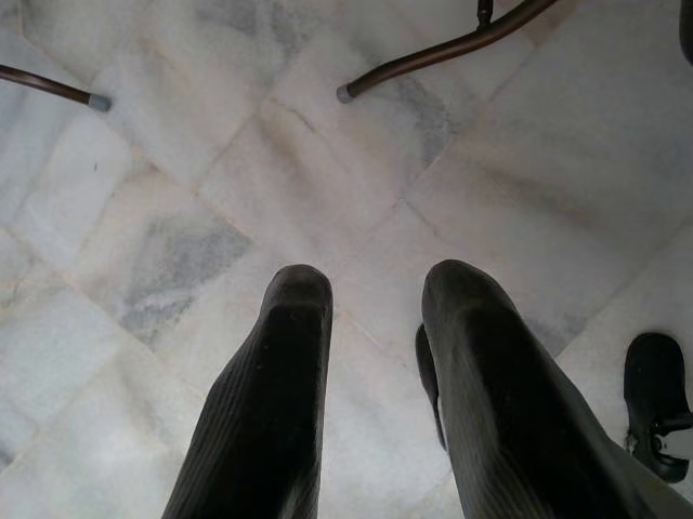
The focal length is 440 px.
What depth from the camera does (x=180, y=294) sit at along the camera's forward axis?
0.711 m

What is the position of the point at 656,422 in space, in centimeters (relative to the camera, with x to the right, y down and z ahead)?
(39.9, 21.3, 57.5)

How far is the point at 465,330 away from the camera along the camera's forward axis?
73 millimetres

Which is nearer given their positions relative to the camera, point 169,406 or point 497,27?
point 497,27

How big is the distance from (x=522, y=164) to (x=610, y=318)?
251mm

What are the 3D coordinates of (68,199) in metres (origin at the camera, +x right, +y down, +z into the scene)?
(-0.483, -0.103, 0.750)

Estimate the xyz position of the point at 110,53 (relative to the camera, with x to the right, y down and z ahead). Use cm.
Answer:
(-41.2, -35.4, 75.2)

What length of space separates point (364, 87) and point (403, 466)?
0.559 m

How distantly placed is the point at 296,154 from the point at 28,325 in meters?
0.547

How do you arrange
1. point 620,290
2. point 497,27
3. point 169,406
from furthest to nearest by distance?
point 169,406 > point 620,290 > point 497,27

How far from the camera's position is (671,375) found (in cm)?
58.8

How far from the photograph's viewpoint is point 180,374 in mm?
706

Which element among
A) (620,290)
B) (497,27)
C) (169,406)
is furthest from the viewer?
(169,406)

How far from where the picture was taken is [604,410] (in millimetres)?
616

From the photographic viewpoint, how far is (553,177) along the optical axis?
637 mm

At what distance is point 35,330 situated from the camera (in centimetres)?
75.0

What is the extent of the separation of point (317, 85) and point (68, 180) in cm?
45.7

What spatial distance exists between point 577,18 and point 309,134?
16.85 inches

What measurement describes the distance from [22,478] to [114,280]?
0.372 meters

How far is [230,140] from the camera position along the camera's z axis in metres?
0.709

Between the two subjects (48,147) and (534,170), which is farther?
(48,147)

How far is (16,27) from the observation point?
78.7 centimetres

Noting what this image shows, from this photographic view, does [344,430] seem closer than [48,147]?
Yes
